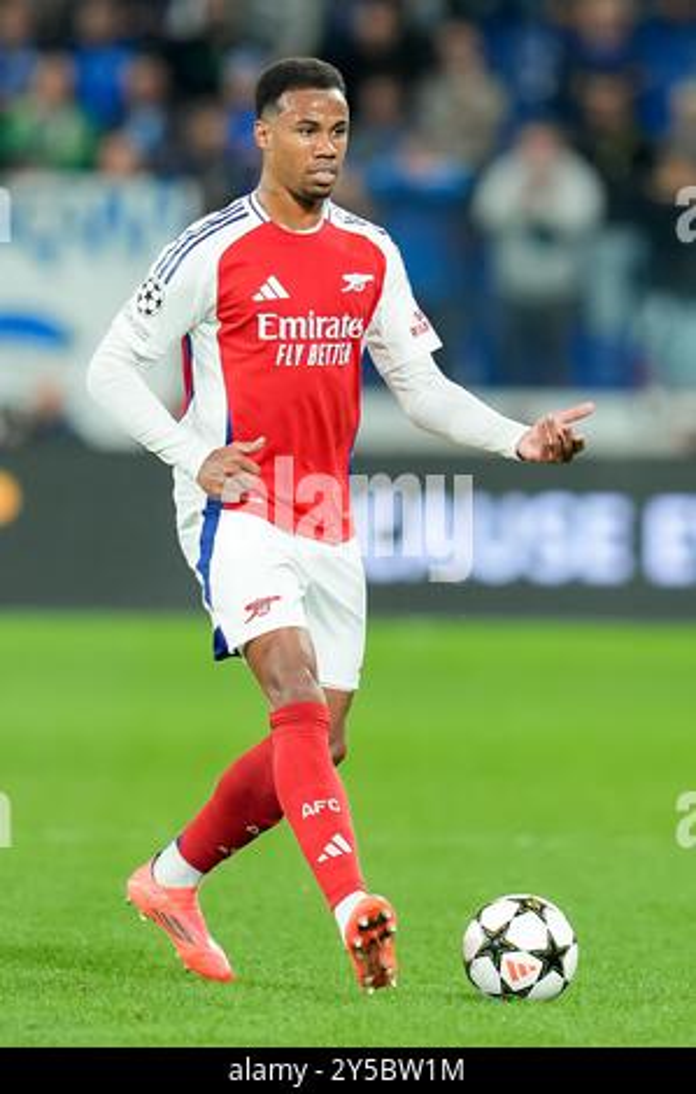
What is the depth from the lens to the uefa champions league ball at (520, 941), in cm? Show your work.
Opposite edges: (461, 947), (578, 947)
Actual size across the line of sight: about 29.3 cm
Apparent size = 578 - 461 = 117 px
Focal length: about 2720 px
Distance = focal length * actual size / apparent size = 2720 * 29.3 / 117 = 681.2 cm
